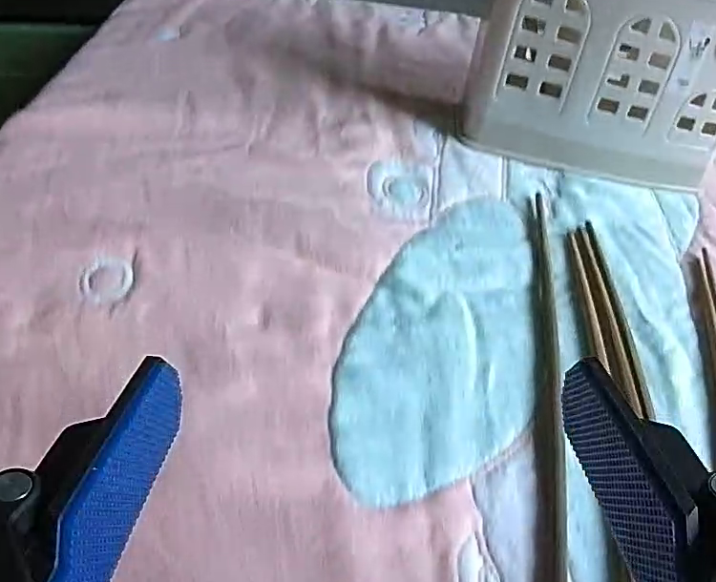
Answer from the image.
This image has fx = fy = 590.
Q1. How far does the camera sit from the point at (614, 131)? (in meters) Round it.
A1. That's 0.35 meters.

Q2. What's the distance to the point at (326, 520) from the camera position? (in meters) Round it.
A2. 0.20 meters or so.

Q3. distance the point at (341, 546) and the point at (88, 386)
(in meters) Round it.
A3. approx 0.11 meters

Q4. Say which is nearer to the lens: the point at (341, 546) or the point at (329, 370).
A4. The point at (341, 546) is closer.

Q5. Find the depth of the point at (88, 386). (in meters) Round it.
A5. The depth is 0.22 meters.

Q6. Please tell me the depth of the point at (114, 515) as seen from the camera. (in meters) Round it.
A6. 0.08 meters from the camera.

